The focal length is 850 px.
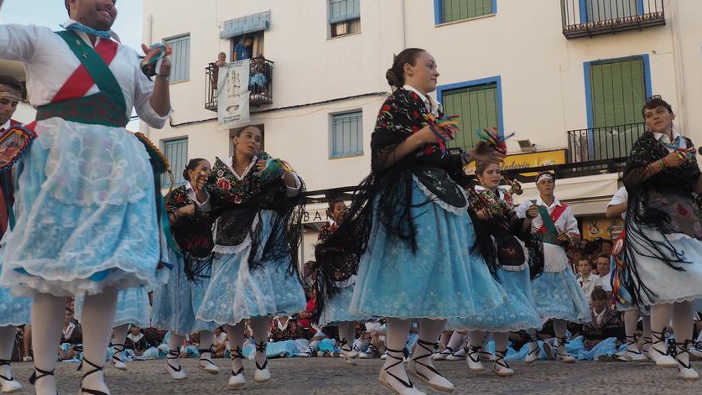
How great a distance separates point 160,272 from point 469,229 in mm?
1620

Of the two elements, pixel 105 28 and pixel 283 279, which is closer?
pixel 105 28

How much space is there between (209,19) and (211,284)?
16.3 meters

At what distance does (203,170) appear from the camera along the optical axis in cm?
697

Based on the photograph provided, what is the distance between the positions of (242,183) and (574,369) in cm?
315

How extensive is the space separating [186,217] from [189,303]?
0.85 meters

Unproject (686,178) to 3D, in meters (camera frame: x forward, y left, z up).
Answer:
(5.60, -2.22, 0.13)

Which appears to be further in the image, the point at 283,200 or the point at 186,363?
the point at 186,363

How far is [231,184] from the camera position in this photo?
236 inches

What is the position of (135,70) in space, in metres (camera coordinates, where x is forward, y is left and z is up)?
(3.85, 0.98, 0.58)

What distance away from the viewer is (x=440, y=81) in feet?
59.1

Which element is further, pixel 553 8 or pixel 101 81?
pixel 553 8

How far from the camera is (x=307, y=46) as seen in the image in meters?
19.8

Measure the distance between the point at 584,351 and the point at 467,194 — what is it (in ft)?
16.4

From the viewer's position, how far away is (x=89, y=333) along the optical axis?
3434 millimetres

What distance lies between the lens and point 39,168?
3462mm

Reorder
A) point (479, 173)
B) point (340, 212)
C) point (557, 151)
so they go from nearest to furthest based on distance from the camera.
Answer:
1. point (479, 173)
2. point (340, 212)
3. point (557, 151)

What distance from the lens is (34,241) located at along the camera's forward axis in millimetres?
3351

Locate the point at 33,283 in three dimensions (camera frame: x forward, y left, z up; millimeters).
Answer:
(3307, 1224, -333)

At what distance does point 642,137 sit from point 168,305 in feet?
13.5

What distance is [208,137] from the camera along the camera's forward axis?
68.6ft

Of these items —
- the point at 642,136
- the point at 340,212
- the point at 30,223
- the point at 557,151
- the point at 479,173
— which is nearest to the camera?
the point at 30,223

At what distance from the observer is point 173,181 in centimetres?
561
